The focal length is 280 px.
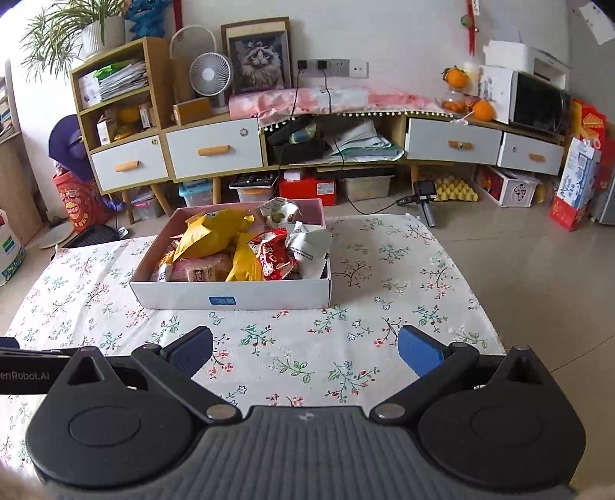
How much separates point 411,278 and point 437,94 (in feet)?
3.87

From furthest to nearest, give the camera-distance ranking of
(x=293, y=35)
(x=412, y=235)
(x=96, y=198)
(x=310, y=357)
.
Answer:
(x=96, y=198)
(x=293, y=35)
(x=412, y=235)
(x=310, y=357)

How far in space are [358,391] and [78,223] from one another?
5.005 feet

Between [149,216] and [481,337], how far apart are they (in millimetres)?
1316

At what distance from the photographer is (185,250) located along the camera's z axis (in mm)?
322

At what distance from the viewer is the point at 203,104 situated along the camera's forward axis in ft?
2.94

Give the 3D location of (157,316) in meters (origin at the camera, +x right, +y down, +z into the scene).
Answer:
(-0.188, 0.070, 0.326)

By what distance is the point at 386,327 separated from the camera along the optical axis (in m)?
0.30

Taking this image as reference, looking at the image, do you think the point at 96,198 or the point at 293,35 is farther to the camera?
the point at 96,198

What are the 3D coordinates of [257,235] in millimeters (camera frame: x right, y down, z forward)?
(-61, -34, 370)

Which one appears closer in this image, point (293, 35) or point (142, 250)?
point (142, 250)

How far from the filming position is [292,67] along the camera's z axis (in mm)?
1007

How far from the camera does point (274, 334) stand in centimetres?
30.1

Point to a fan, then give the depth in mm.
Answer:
(211, 75), 885 mm

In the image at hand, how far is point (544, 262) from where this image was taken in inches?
32.93

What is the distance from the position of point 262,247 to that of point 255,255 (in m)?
0.03

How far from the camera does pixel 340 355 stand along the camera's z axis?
27.6cm

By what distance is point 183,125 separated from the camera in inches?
35.32
